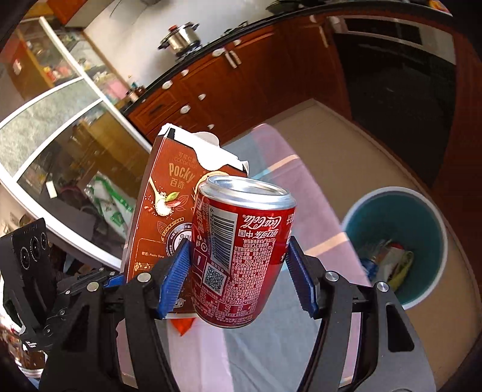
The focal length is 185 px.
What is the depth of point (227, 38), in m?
0.869
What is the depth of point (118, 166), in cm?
92.5
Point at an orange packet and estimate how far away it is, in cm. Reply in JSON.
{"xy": [183, 325], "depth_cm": 25.2}
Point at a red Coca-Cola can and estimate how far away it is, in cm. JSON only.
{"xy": [237, 256], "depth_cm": 8.8}
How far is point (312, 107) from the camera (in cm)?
127.0
